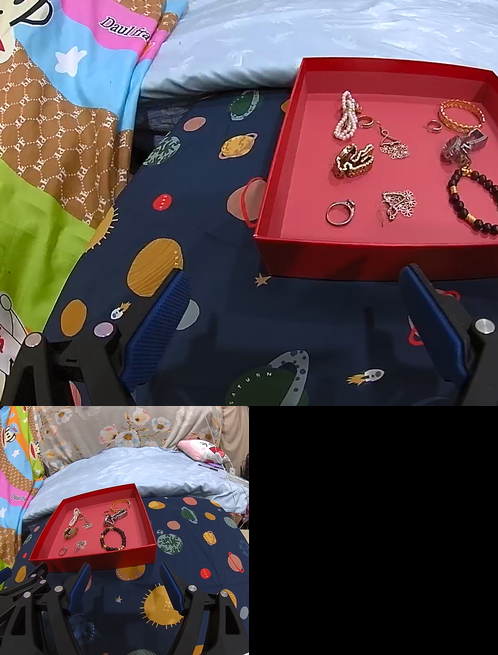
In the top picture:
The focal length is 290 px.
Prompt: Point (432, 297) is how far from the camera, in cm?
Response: Close to 7.6 cm.

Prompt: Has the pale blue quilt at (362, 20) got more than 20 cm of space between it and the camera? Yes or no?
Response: Yes.

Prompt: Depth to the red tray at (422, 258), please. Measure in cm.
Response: It's roughly 13.3 cm from the lens.

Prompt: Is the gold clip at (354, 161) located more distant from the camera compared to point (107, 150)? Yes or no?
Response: No.

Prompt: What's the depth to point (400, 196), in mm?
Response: The camera is 202 mm from point (400, 196).

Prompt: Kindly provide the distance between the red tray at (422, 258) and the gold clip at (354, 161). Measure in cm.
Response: roughly 11.2 cm

